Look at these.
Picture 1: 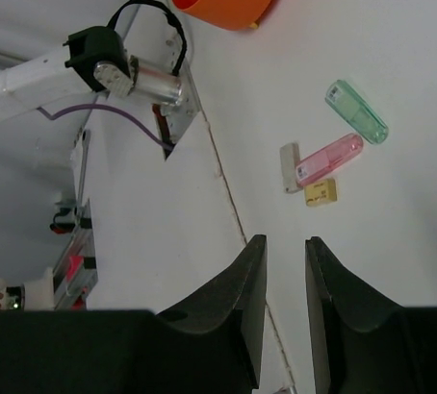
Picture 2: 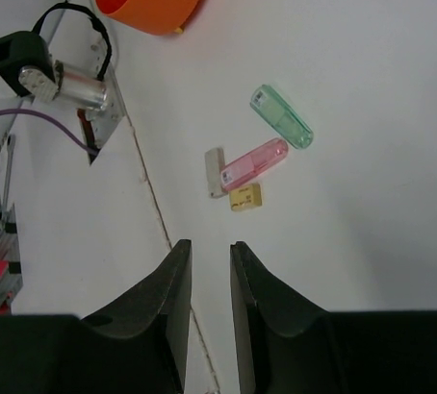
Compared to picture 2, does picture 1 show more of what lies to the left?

yes

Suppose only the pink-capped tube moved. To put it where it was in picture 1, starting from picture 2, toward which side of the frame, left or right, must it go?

right

